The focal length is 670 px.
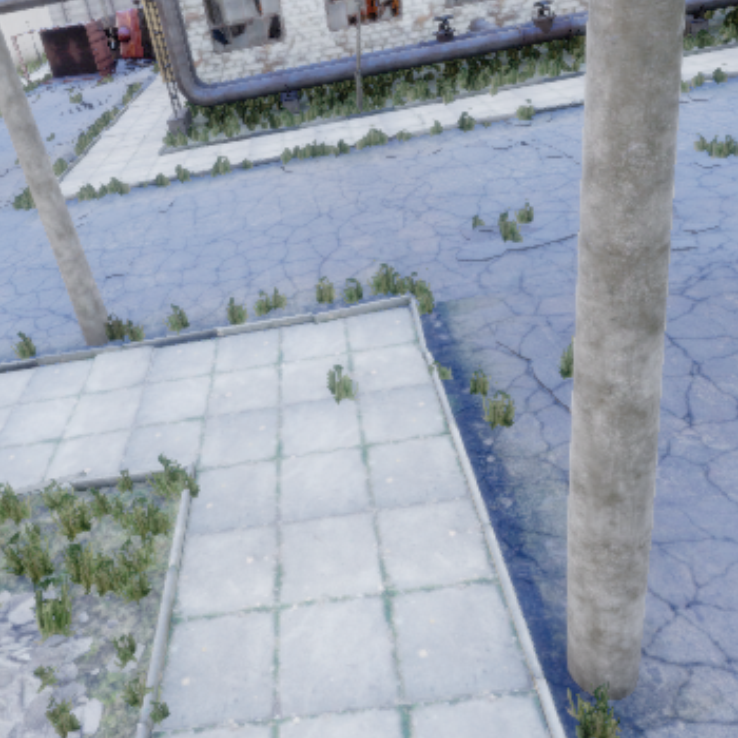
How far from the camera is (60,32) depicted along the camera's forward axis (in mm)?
37385

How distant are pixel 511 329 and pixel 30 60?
2161 inches

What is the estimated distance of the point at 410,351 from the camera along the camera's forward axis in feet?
31.2

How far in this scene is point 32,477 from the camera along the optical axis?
8199mm

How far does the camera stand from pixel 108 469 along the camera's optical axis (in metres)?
8.18

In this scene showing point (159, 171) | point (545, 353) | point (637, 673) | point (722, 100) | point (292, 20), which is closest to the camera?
point (637, 673)

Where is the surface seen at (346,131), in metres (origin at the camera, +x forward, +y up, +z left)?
(19.24, 7.03, 0.70)

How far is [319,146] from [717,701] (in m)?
15.0

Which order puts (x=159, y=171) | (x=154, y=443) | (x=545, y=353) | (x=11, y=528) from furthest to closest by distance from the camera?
(x=159, y=171), (x=545, y=353), (x=154, y=443), (x=11, y=528)

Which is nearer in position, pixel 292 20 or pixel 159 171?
pixel 159 171

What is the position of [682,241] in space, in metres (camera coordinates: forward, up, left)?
(11.09, 2.07, -4.82)

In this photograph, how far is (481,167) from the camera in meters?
15.1

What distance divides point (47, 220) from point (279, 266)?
426 cm

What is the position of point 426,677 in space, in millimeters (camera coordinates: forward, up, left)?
(5748, -2405, -412)

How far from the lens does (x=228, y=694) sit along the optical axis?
575cm

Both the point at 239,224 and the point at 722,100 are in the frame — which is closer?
the point at 239,224

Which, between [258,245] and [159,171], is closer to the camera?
[258,245]

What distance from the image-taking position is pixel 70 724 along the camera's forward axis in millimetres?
5541

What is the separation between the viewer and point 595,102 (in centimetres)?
314

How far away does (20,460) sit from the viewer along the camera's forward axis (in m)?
8.50

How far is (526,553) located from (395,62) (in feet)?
62.3

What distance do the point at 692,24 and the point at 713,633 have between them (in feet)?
73.1

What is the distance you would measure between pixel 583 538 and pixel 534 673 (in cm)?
147
